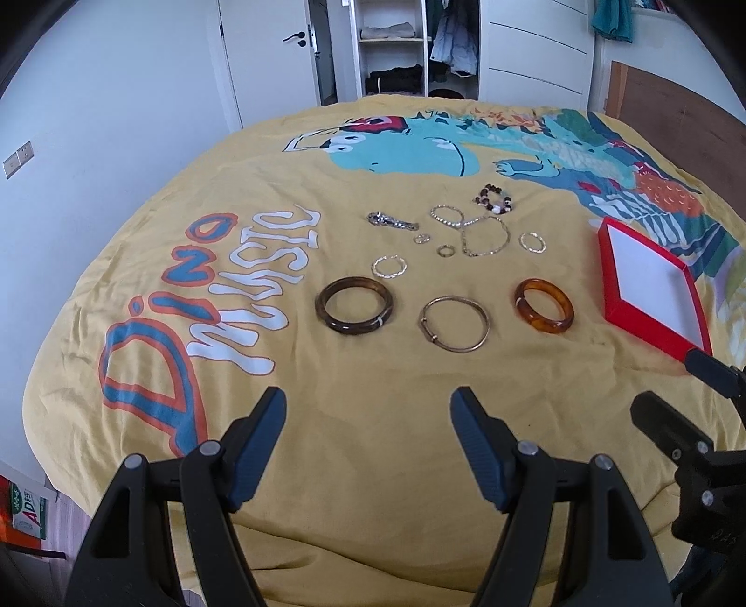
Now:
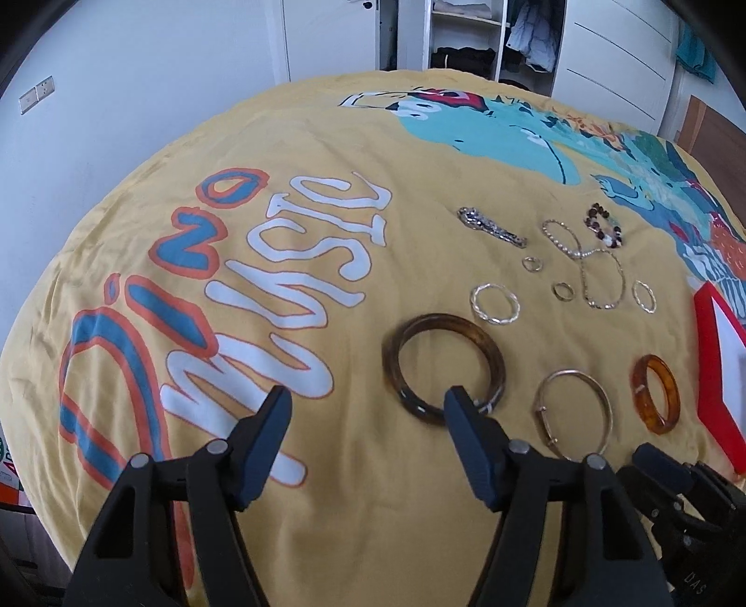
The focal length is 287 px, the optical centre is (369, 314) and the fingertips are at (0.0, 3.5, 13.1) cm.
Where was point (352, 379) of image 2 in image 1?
[298, 318]
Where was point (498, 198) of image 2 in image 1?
[399, 200]
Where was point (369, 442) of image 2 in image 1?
[309, 347]
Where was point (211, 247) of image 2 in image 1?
[207, 266]
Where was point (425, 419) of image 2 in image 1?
[341, 331]
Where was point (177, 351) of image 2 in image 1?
[195, 323]
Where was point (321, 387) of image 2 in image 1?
[281, 324]
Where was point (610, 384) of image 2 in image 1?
[486, 302]
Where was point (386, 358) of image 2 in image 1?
[316, 305]
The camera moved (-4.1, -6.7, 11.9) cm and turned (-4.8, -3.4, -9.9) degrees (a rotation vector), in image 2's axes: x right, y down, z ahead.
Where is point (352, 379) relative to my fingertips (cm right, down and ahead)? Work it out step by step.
Match in image 1: (298, 318)
Lens distortion: small
Corrected for the turn = (298, 318) rotated by (4.8, 3.4, 9.9) degrees = (318, 283)
Parallax in y = 283 − 379 = -96 px
Pixels from centre = 283 − 314 = -31 px
Depth = (focal length × move down − pixels from centre × move ahead) ÷ parallax = (287 × (-6.7) − (-31) × 11.9) ÷ (-96) = (-1922.9 − (-368.9)) ÷ (-96) = -1554 ÷ (-96) = 16.2 cm
Right of the camera = (x − centre x) × depth ÷ focal length = (352 − 369) × 16.2 ÷ 287 = -1.0 cm
Down from the camera = (y − centre y) × depth ÷ focal length = (379 − 314) × 16.2 ÷ 287 = 3.7 cm
From the fingertips = (right, down, depth) − fingertips = (-1.0, 3.7, 16.2) − (0.0, 3.5, 13.1) = (-1.0, 0.2, 3.1) cm
Between the fingers? no
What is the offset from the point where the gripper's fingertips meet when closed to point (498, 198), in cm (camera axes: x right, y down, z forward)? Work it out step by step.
Match in image 1: (399, 200)
Lens distortion: too large to triangulate
Depth ≈ 27.5 cm
Right of the camera ≈ 14.3 cm
Down from the camera ≈ -12.9 cm
From the fingertips = (right, down, depth) − fingertips = (14.3, -12.9, 27.5) − (0.0, 3.5, 13.1) = (14.3, -16.4, 14.4) cm
Between the fingers? no
